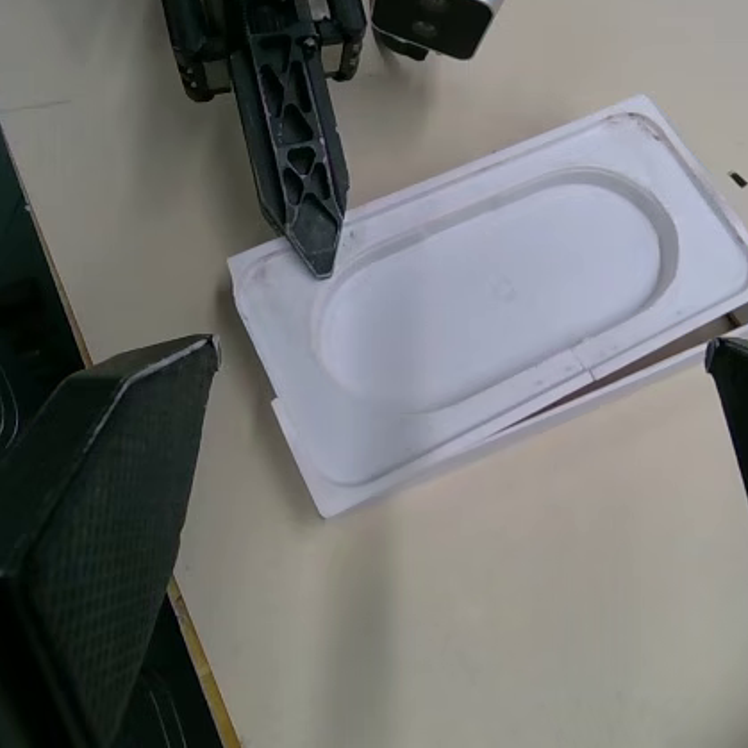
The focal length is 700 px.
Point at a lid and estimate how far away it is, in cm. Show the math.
Location: (497, 284)
Endpoints: (272, 382), (724, 204)
Size in pixels = sqrt((724 - 272)^2 + (382 - 204)^2) = 486 px
Actual size ≈ 18.2 cm
Distance from the camera = focal length * actual size / size in pixels = 700 * 18.2 / 486 = 26.2 cm
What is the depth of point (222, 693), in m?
0.195
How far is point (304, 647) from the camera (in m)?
0.202
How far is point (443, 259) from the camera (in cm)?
26.2
